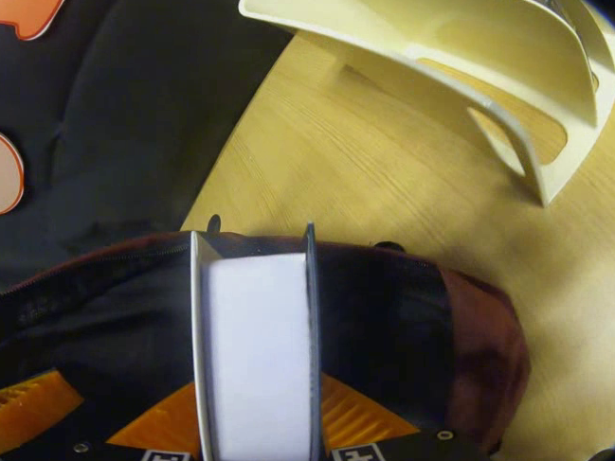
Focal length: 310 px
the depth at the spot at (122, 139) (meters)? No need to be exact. ~0.41 m
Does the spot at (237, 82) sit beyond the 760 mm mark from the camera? no
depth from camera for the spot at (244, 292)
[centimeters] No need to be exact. ~10 cm
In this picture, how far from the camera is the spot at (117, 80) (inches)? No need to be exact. ~13 in
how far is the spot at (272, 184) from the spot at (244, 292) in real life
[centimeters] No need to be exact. ~36 cm
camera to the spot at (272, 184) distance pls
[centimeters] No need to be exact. ~44 cm
